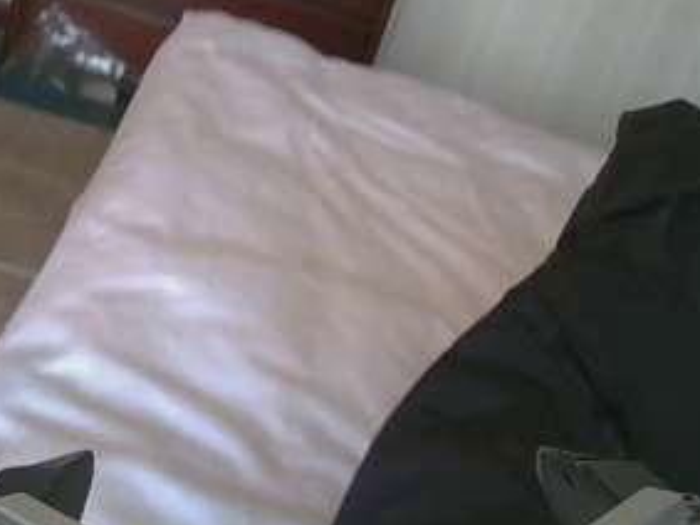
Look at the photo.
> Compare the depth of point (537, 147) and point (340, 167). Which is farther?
Point (537, 147)
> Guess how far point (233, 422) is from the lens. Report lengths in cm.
62.1 cm
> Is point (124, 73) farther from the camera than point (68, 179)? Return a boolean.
True
